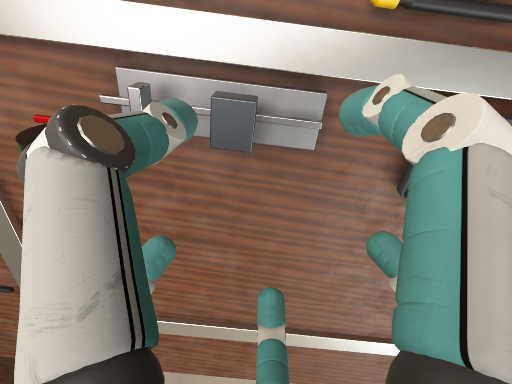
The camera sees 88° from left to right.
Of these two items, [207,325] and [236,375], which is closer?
[207,325]

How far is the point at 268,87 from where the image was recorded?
1.054 ft

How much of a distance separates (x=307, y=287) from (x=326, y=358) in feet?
0.950

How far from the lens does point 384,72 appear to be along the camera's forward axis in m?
0.314

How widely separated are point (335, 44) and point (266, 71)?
0.278ft

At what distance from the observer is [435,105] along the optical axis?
0.061 meters

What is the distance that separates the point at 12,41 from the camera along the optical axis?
323mm

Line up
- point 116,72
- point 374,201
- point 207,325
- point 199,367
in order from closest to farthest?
point 116,72 < point 374,201 < point 207,325 < point 199,367

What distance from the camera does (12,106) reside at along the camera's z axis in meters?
0.366

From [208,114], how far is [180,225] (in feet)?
0.726

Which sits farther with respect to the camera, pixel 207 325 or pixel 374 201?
pixel 207 325

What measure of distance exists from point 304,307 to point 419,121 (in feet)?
1.925

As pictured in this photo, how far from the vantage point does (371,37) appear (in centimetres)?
29.6

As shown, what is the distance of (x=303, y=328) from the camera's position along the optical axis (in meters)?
0.622

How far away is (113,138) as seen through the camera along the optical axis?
0.061 meters

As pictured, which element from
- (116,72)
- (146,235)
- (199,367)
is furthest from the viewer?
(199,367)

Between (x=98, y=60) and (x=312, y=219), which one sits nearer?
(x=98, y=60)

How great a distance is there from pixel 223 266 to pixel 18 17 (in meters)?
0.457

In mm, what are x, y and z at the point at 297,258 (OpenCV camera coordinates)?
(79, 126, 501)

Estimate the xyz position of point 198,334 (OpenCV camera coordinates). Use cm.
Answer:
(-13.6, 33.8, 62.5)

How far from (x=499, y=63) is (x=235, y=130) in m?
0.315

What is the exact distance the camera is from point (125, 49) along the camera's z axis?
1.020 feet

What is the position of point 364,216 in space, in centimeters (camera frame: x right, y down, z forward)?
(18.3, 4.1, 44.4)
